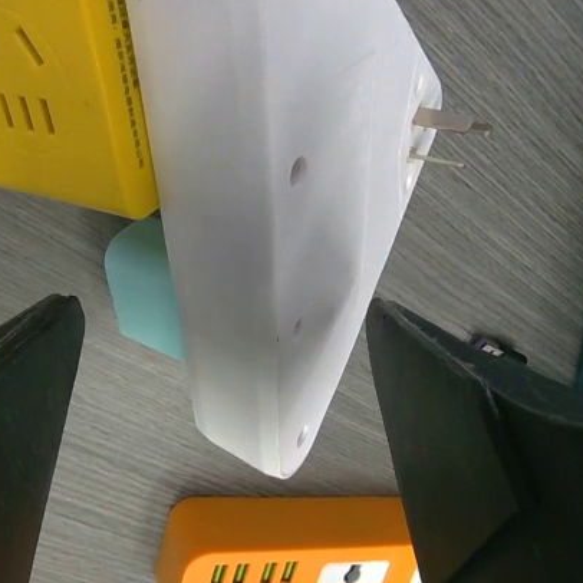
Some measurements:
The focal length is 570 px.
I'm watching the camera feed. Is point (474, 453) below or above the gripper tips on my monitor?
below
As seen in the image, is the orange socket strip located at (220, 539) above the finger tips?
nope
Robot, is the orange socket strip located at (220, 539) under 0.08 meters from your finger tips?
nope
